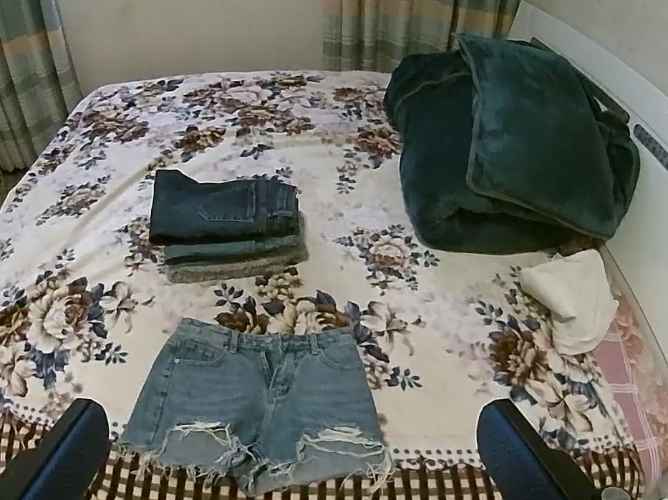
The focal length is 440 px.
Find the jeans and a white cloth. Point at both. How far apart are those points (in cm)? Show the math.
Jeans: pixel (190, 211), depth ≈ 92.8 cm
White cloth: pixel (572, 285), depth ≈ 86.0 cm
Gap across the image ≈ 87.5 cm
Depth gap = 92.8 - 86.0 = 6.8 cm
Total distance = sqrt(gap across the image^2 + depth gap^2) = sqrt(87.5^2 + 6.8^2) = 87.8 cm
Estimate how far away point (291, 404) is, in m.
0.78
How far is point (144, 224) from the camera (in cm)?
112.7
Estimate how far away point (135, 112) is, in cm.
159.2
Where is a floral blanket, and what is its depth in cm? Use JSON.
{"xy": [66, 307], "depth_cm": 93.6}
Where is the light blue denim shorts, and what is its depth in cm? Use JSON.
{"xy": [269, 410], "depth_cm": 76.6}
